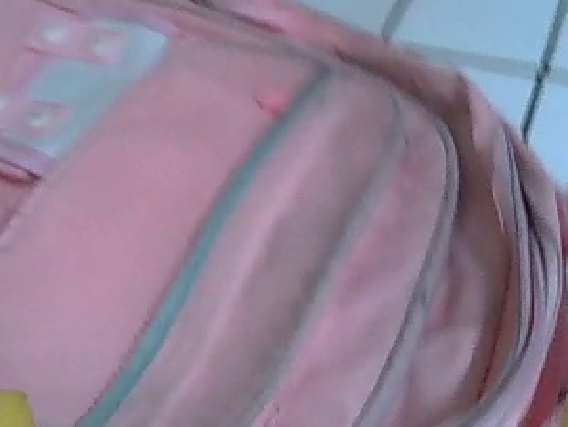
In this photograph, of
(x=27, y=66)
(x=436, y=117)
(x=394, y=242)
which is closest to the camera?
(x=394, y=242)

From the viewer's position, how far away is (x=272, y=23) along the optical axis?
16.30 inches

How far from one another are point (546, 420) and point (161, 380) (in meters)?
0.131

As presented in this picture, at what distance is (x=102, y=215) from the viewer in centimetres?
32.4

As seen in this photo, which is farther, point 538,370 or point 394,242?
point 394,242

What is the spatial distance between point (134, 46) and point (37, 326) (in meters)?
0.179

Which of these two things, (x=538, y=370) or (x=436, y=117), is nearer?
(x=538, y=370)

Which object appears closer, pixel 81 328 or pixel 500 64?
pixel 81 328

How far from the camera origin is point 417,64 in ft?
1.254

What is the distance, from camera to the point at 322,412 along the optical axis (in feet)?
0.874

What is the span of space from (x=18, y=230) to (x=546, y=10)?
1.148ft

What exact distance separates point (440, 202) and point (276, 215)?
71 mm

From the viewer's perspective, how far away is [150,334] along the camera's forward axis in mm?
282

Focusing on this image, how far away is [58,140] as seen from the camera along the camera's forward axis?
1.214 feet

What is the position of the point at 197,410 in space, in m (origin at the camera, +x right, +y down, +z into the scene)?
(-0.029, 0.067, 0.263)

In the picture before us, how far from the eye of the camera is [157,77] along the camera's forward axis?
1.257 feet

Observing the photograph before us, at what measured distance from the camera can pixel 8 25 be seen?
43.9 cm

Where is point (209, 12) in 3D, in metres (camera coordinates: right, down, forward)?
(-0.042, -0.115, 0.425)

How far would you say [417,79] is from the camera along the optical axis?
1.238 feet

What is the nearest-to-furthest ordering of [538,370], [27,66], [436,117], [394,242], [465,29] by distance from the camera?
[538,370] → [394,242] → [436,117] → [27,66] → [465,29]

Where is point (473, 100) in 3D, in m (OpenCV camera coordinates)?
(0.089, -0.053, 0.352)

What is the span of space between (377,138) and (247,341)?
0.392ft

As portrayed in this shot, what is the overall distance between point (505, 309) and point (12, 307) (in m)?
0.189
